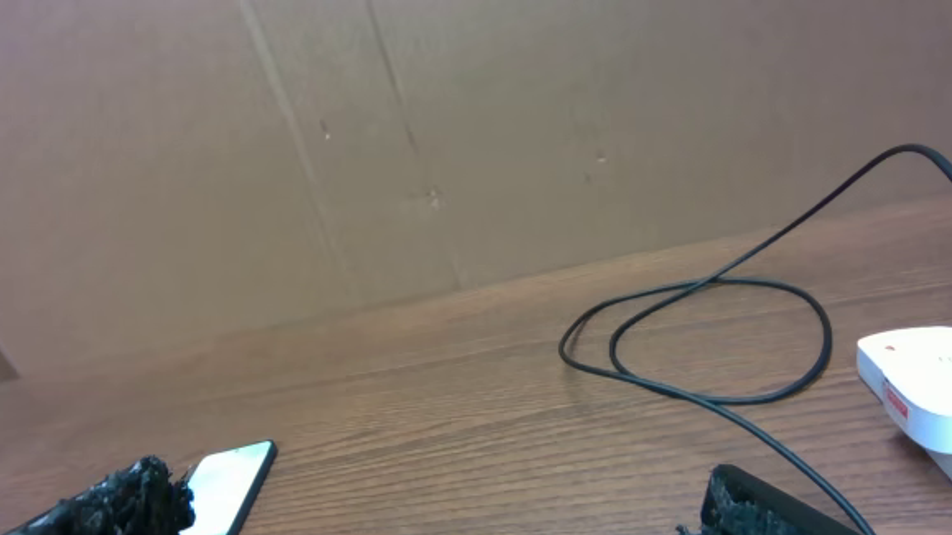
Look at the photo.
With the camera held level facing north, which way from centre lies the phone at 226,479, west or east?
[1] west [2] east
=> [1]
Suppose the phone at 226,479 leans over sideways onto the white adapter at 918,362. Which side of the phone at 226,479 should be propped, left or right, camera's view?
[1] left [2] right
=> [2]
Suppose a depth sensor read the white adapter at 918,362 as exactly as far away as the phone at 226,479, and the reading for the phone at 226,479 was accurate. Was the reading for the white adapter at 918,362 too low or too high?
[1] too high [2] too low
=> [1]
